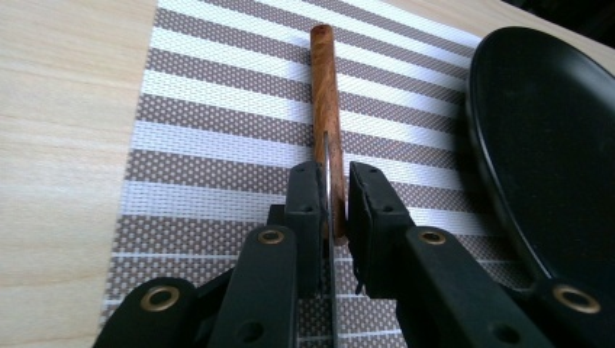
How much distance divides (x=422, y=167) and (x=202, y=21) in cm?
12.2

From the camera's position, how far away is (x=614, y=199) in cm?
19.5

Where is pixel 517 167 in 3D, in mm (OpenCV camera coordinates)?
(114, -4, 171)

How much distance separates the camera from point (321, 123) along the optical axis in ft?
0.374

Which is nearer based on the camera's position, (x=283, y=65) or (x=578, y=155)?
(x=283, y=65)

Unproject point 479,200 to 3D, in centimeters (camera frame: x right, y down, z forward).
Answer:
(8.7, 1.3, 15.8)

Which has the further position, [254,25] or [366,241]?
[254,25]

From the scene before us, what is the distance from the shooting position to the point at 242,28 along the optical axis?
146 mm

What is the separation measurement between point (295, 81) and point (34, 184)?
0.102 metres

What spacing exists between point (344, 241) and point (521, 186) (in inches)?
4.81

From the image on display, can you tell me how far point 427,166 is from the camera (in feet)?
0.507

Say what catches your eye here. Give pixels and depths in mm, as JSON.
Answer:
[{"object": "wooden-handled knife", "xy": [324, 87], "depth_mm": 125}, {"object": "pan", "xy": [551, 145], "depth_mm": 193}]

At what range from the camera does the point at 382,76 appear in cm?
17.0

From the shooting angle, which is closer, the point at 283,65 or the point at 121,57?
the point at 121,57

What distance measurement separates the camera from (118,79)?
11.3 cm

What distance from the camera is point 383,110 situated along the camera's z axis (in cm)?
15.9

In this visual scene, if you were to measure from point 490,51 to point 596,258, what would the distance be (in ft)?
0.412

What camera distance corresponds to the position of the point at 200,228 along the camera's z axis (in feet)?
0.335
